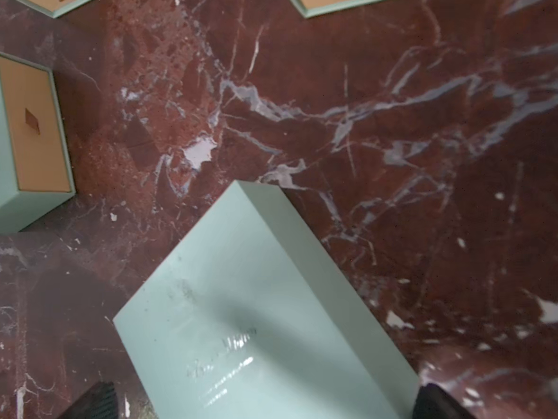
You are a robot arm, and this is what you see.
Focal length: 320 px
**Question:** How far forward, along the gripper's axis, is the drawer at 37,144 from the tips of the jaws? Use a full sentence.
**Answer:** The remaining forward travel before the fingers are even with the drawer at 37,144 is 14.4 cm.

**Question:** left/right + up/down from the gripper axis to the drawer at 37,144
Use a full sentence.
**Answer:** The alignment correction needed for the drawer at 37,144 in the tool frame is 15.0 cm left and 3.2 cm up.

